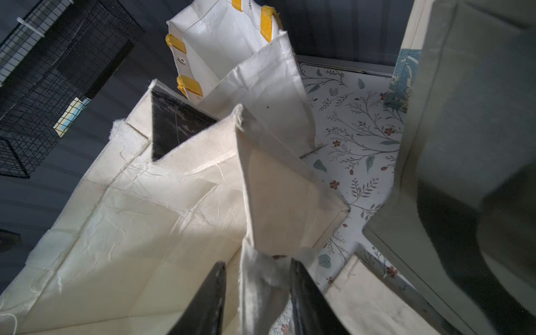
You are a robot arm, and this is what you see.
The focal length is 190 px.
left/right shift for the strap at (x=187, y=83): left 11 cm
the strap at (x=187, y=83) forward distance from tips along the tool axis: 23 cm
